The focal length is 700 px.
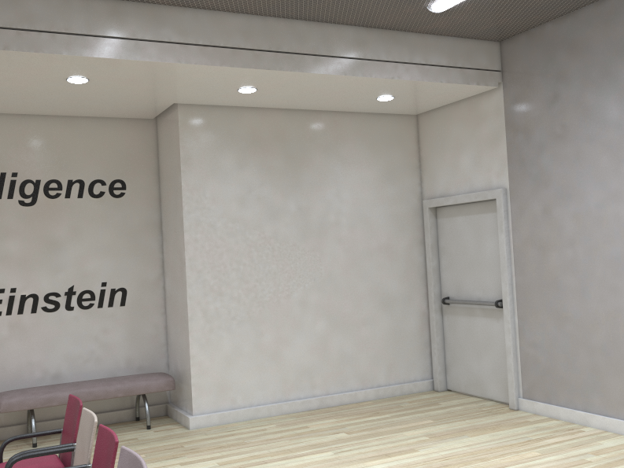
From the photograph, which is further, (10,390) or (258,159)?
(258,159)

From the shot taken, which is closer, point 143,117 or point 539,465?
point 539,465

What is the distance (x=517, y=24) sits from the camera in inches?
281

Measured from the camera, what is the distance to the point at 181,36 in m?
6.00

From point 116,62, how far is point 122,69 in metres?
0.22

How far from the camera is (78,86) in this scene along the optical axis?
6.50m

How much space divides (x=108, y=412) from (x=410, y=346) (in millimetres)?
3721

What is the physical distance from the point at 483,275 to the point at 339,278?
1.67 m

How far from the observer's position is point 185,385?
25.1ft

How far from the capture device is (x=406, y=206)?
8898 mm

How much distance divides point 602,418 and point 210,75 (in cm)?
487

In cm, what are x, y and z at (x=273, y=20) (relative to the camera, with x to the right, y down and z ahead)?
(-36, -197, 642)

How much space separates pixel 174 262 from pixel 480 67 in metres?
3.98

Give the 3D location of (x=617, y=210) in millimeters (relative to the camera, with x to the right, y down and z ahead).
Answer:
(2777, -215, 6489)

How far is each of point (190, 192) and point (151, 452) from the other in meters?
2.73

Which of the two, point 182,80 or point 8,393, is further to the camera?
point 8,393

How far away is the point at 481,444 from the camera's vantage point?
6393 millimetres

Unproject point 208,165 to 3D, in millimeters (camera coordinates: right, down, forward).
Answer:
(-1142, -757, 7676)

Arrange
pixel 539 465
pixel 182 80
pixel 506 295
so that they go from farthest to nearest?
pixel 506 295 > pixel 182 80 > pixel 539 465

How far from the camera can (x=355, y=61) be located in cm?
682

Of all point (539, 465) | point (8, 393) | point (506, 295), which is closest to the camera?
point (539, 465)

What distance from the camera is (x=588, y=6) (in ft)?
21.9

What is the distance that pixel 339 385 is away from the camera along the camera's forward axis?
832 centimetres
